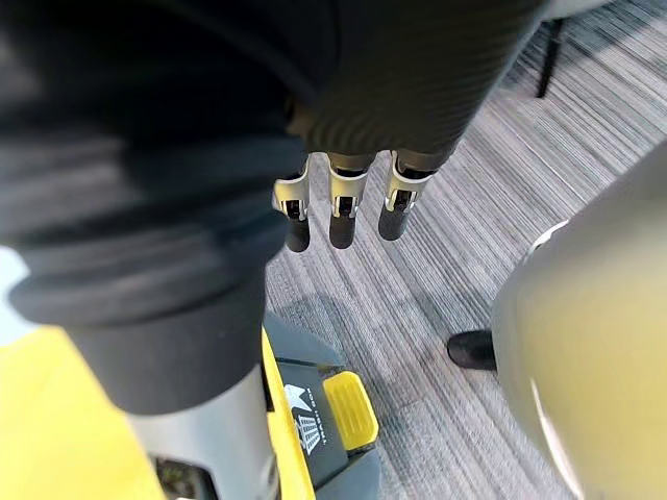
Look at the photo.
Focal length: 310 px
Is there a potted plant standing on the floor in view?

No, there isn't.

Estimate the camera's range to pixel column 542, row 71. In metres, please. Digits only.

0.605

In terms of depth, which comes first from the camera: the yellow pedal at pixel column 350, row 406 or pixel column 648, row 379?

pixel column 648, row 379

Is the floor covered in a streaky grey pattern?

Yes, the floor has a streaky grey pattern.

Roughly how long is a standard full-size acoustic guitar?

A full-size acoustic guitar is about one metre long.

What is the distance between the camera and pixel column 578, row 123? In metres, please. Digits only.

0.581

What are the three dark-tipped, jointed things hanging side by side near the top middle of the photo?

Robot fingers

